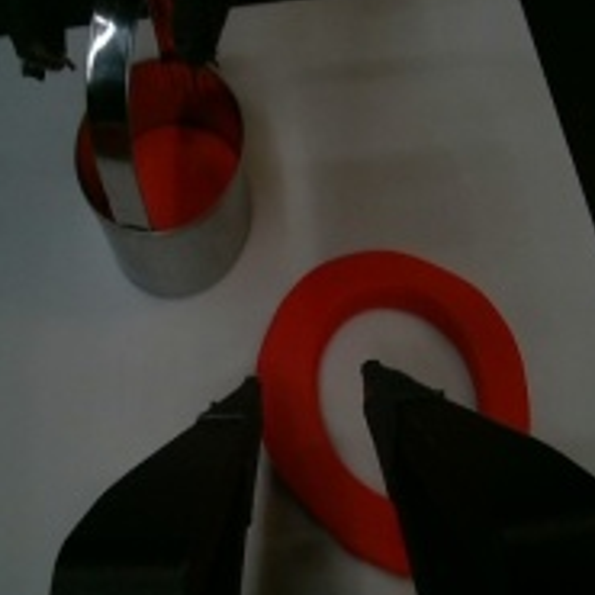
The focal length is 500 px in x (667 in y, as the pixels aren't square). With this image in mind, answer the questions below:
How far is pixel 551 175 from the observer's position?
0.210 metres

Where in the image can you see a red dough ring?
(496, 358)

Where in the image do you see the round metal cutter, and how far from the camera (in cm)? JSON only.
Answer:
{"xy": [165, 181], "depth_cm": 19.7}

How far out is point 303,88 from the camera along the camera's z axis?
225 millimetres

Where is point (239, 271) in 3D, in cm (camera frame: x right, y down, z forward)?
(-2.3, -0.7, 19.7)

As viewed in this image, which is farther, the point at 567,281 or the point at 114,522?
the point at 567,281

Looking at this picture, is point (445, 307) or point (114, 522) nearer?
point (114, 522)

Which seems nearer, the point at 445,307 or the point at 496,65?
the point at 445,307

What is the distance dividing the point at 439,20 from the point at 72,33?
0.173 m

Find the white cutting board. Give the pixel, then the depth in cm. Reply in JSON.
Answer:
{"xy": [583, 252], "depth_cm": 19.8}

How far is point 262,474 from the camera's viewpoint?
166 millimetres

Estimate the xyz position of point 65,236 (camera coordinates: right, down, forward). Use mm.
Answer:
(-94, -19, 205)

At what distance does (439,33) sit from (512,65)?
35 millimetres

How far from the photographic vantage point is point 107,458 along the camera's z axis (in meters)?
0.176

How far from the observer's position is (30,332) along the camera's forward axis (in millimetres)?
192

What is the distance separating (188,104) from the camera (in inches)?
7.87

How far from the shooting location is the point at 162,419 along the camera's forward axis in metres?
0.181

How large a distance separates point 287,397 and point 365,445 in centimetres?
2.9

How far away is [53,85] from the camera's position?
229 mm

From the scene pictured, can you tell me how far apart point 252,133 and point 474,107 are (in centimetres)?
9.8
